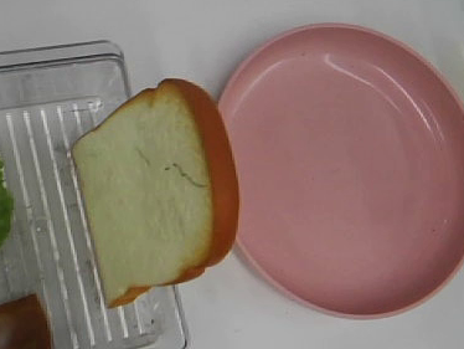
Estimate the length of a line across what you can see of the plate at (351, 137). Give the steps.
Real size ≈ 20.8 cm
Opposite edges: (336, 24), (375, 316)
Size in pixels = √((375 - 336)² + (316 - 24)²) = 295 px
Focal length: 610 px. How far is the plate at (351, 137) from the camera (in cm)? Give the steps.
Distance = focal length × real size / size in pixels = 610 × 20.8 / 295 = 43.0 cm
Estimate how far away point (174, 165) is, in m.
0.31
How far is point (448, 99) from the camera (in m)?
0.45
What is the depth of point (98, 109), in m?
0.42
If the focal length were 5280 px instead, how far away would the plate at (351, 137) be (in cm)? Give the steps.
Distance = focal length × real size / size in pixels = 5280 × 20.8 / 295 = 372.3 cm
